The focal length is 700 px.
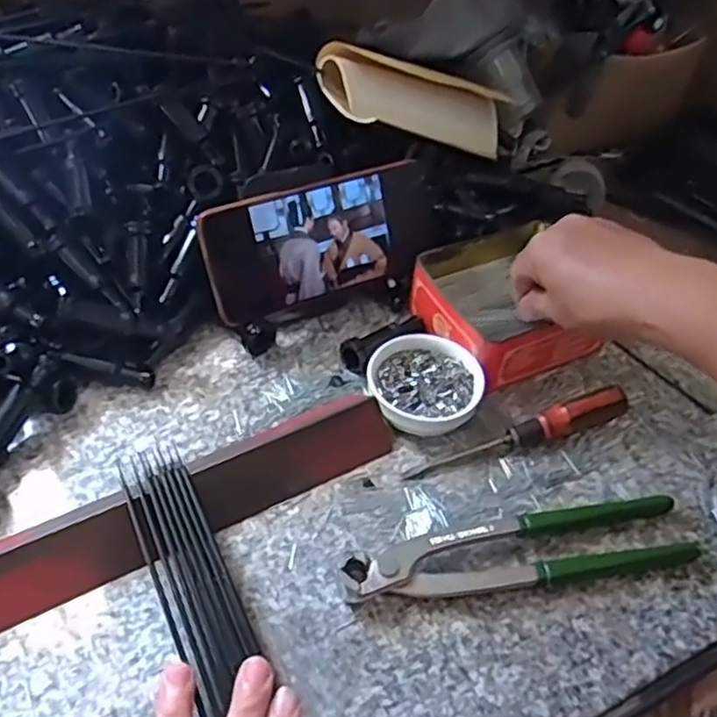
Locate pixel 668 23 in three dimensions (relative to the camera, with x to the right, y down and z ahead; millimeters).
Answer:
(331, -358, 744)

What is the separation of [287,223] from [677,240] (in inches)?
15.78

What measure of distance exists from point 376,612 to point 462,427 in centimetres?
13.5

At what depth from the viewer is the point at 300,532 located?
0.39 meters

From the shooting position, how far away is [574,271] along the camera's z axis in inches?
15.87

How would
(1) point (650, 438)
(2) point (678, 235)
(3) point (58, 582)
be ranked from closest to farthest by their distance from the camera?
(3) point (58, 582), (1) point (650, 438), (2) point (678, 235)

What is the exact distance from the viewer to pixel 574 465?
437 mm

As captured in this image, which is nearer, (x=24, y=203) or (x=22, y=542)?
(x=22, y=542)

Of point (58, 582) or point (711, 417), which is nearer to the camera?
point (58, 582)

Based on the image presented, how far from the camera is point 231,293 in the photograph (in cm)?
46.1

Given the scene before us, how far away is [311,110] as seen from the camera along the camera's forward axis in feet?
1.81

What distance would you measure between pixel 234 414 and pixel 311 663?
6.47 inches

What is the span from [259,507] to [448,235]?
258mm

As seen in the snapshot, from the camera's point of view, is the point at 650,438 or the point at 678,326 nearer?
the point at 678,326

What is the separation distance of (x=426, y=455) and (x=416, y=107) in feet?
1.06

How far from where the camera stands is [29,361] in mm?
419

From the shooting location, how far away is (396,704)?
0.33 m

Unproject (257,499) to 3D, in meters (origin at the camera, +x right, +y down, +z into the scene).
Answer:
(-0.058, 0.081, 0.400)

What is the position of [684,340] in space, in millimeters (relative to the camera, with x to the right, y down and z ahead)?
(171, -10, 364)

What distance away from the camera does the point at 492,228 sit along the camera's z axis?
54.6 cm

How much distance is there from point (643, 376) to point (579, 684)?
232 mm

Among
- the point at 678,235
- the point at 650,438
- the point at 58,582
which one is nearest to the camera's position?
the point at 58,582

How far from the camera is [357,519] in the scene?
39.9 cm
